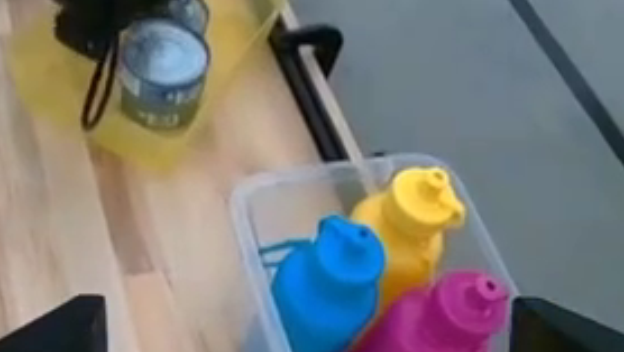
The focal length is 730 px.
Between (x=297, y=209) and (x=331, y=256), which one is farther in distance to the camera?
(x=297, y=209)

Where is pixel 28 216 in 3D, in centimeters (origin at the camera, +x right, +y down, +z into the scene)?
(-25.0, 3.5, 62.1)

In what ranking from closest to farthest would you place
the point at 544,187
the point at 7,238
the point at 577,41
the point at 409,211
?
the point at 409,211 → the point at 7,238 → the point at 544,187 → the point at 577,41

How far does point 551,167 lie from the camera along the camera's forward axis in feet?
6.966

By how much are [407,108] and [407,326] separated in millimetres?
1623

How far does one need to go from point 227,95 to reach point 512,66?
5.689 feet

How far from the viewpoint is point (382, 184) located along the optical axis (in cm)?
58.1

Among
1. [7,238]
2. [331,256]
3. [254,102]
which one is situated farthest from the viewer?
[254,102]

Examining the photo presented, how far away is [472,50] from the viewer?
232.4 cm

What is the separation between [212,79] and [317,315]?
1.166 feet

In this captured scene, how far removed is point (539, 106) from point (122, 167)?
1804 millimetres

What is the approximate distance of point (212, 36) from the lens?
0.805 meters

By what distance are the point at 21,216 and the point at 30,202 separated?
0.052 ft

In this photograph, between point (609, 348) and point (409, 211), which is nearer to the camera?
point (609, 348)

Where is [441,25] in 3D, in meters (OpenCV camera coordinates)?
(0.396, -0.468, 2.348)

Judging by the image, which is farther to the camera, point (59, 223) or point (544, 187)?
point (544, 187)

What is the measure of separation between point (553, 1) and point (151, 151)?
7.323ft

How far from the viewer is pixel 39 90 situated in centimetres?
65.8

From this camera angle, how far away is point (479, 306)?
47.1cm

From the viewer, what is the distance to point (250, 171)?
719mm

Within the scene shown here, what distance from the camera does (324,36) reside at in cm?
81.4

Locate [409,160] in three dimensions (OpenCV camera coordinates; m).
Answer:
(0.075, -0.012, 0.581)

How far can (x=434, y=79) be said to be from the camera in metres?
2.198
